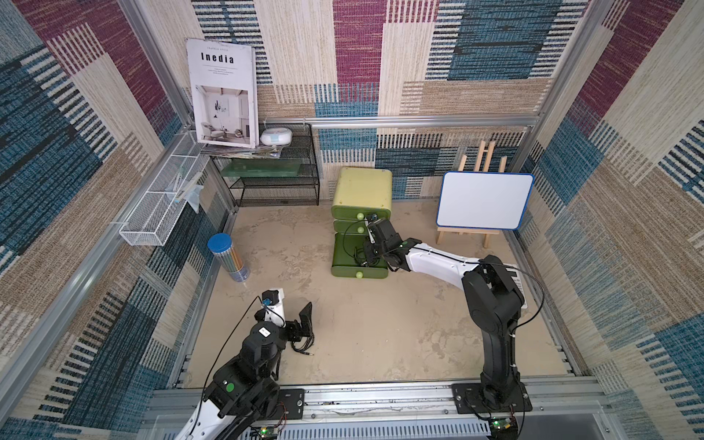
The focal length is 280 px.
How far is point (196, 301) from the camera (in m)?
0.996
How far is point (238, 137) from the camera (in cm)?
84.0
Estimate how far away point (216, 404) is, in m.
0.522
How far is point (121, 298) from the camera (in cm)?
67.8
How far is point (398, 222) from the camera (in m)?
1.167
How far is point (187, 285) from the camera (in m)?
0.936
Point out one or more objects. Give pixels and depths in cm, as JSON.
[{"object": "black wire mesh shelf", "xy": [281, 174], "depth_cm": 95.8}, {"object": "blue framed whiteboard", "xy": [461, 198], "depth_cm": 98.0}, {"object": "white wire basket", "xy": [151, 223], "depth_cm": 71.3}, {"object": "green tray on shelf", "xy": [271, 168], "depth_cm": 100.4}, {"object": "white oval box", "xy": [277, 135], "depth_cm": 87.7}, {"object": "pencil cup blue lid", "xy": [221, 245], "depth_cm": 84.9}]
